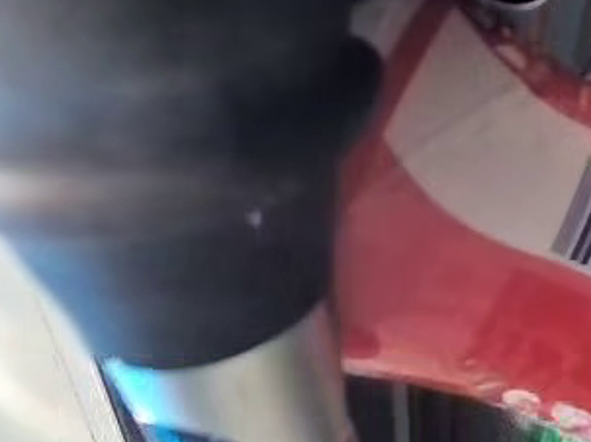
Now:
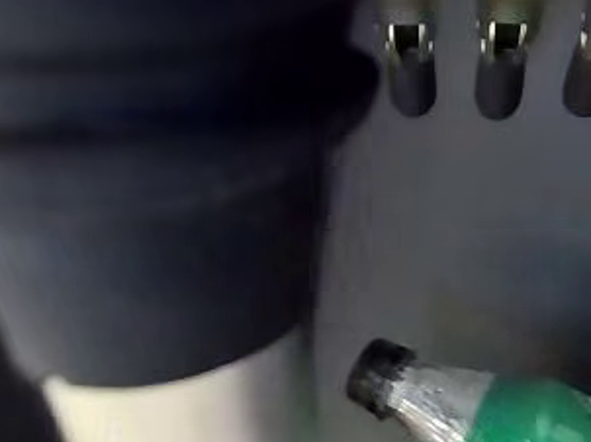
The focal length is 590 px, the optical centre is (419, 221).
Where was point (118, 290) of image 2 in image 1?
on the gripper
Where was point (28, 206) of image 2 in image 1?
on the gripper
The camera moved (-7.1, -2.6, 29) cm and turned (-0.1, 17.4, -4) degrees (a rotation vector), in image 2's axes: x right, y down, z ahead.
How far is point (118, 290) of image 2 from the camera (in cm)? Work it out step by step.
In image 1: it moves with the camera, so can't triangulate
Depth ≈ 6.1 cm
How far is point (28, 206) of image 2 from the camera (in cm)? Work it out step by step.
In image 1: it moves with the camera, so can't triangulate
Depth ≈ 5.4 cm
